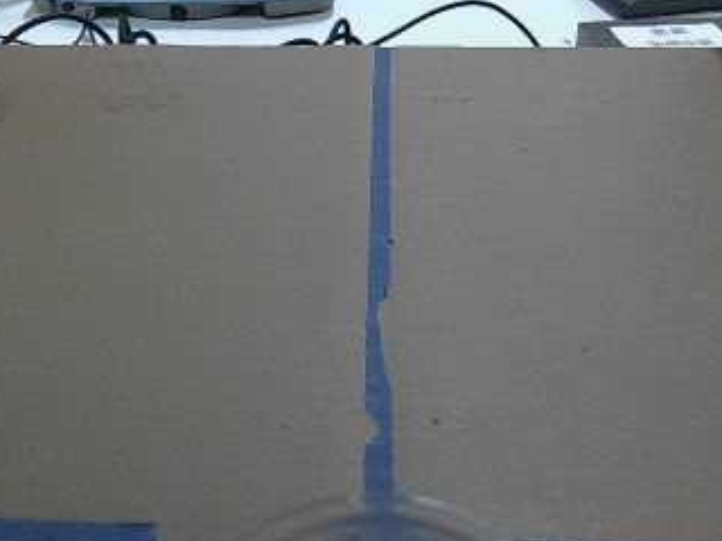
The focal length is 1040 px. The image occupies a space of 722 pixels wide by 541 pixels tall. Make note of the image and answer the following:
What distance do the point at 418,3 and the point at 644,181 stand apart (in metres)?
0.53

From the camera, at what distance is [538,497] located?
36.0 centimetres

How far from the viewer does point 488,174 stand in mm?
534

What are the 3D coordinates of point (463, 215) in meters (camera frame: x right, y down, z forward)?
(0.049, -0.027, 0.502)

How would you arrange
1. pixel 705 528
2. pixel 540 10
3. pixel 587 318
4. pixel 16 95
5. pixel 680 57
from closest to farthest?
1. pixel 705 528
2. pixel 587 318
3. pixel 16 95
4. pixel 680 57
5. pixel 540 10

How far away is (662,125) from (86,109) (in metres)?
0.32

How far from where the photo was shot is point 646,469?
14.65 inches

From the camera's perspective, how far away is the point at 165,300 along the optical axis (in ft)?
1.45

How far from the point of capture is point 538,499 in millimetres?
359

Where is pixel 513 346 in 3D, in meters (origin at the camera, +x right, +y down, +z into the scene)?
(0.060, 0.030, 0.423)

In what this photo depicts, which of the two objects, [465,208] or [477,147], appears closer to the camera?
[465,208]

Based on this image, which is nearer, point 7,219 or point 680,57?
point 7,219

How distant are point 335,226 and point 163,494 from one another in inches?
6.96

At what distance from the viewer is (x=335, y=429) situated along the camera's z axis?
383 millimetres

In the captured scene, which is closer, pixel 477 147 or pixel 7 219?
pixel 7 219

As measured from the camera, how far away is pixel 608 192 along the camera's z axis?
20.54 inches

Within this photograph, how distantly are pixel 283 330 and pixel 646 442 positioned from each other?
5.66 inches

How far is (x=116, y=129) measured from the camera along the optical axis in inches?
22.37

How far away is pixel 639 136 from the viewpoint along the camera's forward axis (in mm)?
568

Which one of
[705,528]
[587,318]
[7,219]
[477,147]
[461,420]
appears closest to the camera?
[705,528]

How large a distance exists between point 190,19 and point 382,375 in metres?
0.64

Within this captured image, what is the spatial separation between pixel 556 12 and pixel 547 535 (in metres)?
0.72

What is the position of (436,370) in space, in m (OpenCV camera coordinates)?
(0.029, 0.038, 0.411)
